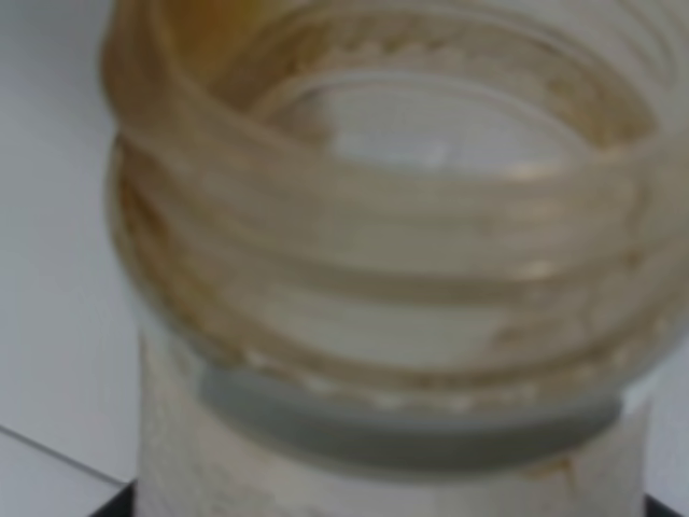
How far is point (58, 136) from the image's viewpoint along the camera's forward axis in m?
0.240

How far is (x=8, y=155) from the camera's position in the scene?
24.0cm

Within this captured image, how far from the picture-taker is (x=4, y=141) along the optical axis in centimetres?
24.0
